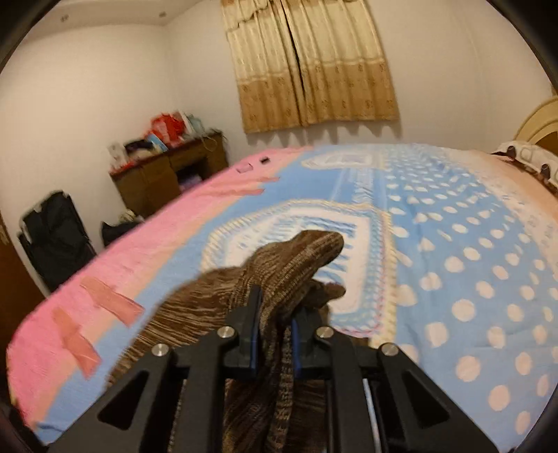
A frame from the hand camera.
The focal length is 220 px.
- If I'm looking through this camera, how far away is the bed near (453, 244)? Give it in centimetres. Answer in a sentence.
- I'd say 24.8 cm.
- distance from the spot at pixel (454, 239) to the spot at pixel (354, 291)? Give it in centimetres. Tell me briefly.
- Close to 21.2 cm.
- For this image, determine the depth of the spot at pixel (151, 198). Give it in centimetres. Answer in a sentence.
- It's roughly 146.1 cm from the lens.
